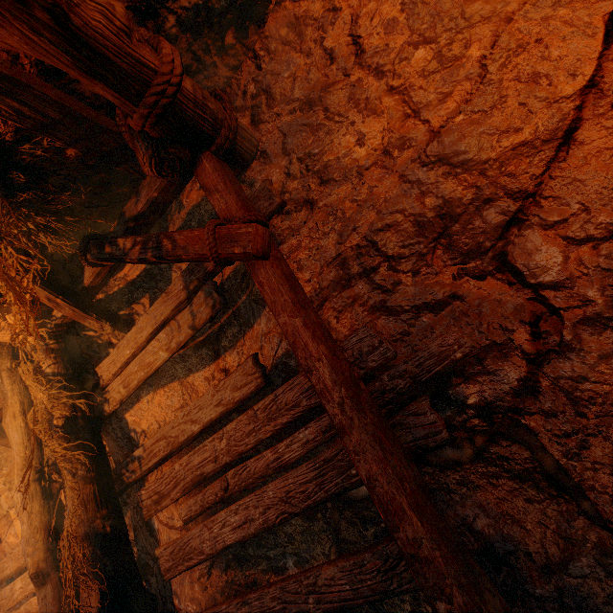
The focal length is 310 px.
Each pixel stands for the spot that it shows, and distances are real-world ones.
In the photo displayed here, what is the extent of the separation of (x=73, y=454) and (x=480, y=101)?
3.91 metres

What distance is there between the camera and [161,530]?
8.63ft

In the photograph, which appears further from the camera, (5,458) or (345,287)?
(5,458)

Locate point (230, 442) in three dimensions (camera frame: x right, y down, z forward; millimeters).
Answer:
(-559, 995, 2250)

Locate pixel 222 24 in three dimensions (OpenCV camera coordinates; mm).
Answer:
(-645, -2170, 2357)

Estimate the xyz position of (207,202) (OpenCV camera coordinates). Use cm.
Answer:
(-99, -104, 305)

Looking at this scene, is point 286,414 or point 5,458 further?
point 5,458

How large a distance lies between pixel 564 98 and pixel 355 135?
118 cm

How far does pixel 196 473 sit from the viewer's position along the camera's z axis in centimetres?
240

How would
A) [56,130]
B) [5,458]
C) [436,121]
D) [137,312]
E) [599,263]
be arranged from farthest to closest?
[5,458] > [137,312] > [56,130] > [436,121] > [599,263]

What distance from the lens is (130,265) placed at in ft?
11.6

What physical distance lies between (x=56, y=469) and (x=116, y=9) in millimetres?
3403

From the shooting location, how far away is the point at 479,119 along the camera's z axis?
1783 millimetres

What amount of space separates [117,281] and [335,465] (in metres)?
3.16

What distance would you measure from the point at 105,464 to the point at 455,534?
2.97 meters

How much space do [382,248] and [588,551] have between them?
6.00 feet

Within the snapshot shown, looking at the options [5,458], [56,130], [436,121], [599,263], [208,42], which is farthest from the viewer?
[5,458]

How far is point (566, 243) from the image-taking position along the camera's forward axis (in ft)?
5.07

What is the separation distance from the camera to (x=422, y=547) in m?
1.34

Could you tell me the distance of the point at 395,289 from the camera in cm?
197

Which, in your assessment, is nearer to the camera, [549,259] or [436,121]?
[549,259]

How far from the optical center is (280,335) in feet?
7.68

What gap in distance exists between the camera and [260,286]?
72.4 inches
